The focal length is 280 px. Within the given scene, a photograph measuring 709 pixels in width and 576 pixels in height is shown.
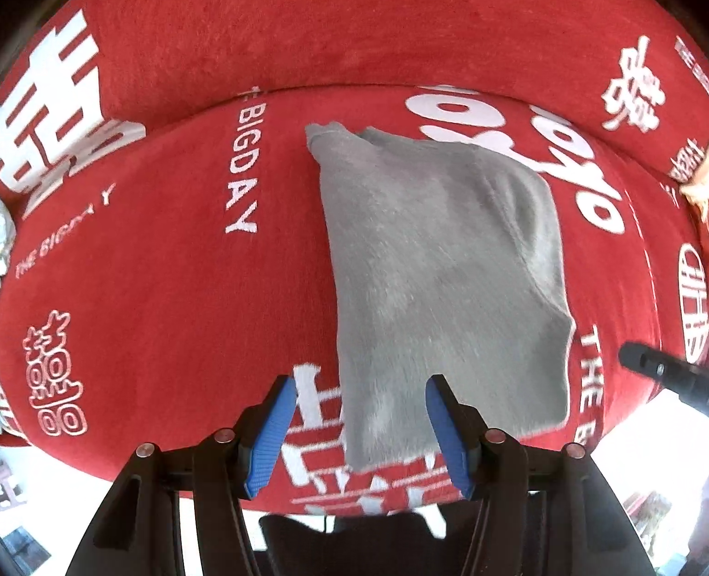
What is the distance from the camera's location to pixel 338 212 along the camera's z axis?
21.2 centimetres

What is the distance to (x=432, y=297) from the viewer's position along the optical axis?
203mm

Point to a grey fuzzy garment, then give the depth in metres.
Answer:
(445, 278), 0.208 metres

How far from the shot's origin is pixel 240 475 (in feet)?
0.21

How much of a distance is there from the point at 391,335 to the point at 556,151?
398 millimetres

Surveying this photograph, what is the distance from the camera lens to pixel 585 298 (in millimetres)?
267

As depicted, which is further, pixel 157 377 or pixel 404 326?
pixel 157 377

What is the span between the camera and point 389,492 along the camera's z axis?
0.24 m

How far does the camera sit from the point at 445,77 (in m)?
0.29

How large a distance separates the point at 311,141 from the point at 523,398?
0.30 metres

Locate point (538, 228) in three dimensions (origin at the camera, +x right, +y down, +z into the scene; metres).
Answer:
(0.174, -0.059, 0.226)

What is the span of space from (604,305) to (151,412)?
580mm

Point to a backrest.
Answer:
(312, 39)

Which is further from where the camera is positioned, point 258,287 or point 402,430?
point 258,287

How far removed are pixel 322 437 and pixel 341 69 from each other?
41.5cm

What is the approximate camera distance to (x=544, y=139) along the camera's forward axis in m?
0.32

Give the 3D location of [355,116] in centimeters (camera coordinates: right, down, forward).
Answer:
(0.1, -21.3, 30.7)

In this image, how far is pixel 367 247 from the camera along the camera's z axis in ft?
0.66

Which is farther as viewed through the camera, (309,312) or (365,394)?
(309,312)

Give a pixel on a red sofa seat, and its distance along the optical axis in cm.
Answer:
(150, 292), 25.9 cm
